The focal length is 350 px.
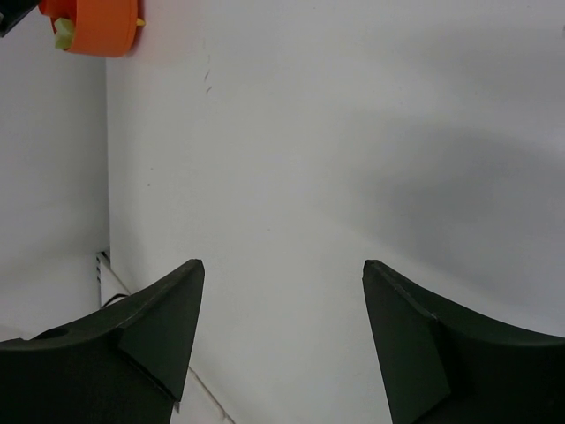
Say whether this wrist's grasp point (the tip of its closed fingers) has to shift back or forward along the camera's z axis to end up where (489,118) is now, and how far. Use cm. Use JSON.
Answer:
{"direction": "forward", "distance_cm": 7.7}

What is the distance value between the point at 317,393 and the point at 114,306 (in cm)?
34.4

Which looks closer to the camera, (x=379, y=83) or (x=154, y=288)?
(x=154, y=288)

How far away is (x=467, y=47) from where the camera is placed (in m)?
0.228

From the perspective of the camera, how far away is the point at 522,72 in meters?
0.210

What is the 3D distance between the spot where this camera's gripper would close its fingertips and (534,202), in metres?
0.173

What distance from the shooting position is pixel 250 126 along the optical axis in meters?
0.394

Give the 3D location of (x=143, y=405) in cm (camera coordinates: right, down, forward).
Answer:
(-3.7, 4.8, 8.7)

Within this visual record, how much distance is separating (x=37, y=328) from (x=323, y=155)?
0.910 meters

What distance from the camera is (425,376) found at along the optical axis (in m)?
0.086

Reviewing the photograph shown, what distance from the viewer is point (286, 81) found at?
1.132ft

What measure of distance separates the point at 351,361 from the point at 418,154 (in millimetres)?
209

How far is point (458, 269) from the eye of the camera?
255mm

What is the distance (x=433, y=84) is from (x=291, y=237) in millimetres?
199

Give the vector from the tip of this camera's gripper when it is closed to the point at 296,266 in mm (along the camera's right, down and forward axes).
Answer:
(11, 32, 227)

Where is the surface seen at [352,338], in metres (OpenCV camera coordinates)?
(0.062, 0.118, 0.335)

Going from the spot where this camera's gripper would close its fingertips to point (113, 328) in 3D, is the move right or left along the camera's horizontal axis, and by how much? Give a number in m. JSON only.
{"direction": "left", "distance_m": 0.036}

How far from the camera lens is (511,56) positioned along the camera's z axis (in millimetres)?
212

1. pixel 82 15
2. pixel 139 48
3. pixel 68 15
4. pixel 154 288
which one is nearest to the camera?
pixel 154 288

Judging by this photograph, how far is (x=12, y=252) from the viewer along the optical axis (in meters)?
0.748

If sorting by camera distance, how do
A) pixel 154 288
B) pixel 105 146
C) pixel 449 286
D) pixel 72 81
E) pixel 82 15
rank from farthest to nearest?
1. pixel 105 146
2. pixel 72 81
3. pixel 82 15
4. pixel 449 286
5. pixel 154 288

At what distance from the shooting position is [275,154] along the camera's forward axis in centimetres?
37.1

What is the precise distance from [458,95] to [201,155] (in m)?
0.333

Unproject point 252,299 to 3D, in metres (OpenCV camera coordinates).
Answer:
(-0.046, 0.106, 0.440)

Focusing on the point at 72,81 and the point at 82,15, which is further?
the point at 72,81

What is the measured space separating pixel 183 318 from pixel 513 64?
9.32 inches
